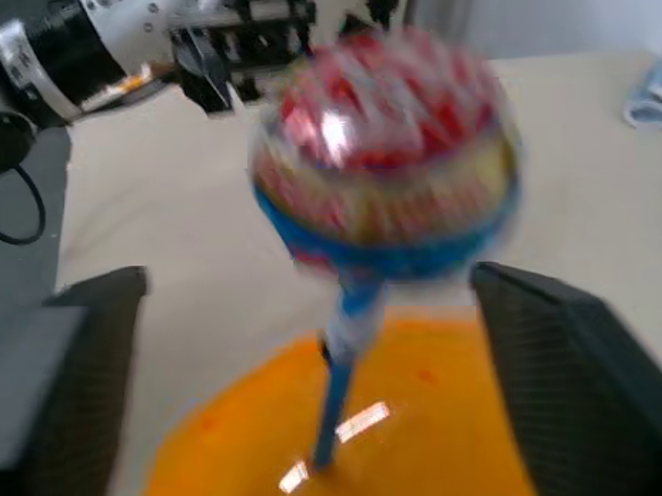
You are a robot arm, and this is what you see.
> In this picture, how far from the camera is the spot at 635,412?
6.5 centimetres
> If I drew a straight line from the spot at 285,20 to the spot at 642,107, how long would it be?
54.6 centimetres
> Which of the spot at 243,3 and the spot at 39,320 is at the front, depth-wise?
the spot at 39,320
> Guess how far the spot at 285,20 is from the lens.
27.5 centimetres
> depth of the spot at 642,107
66.6 centimetres
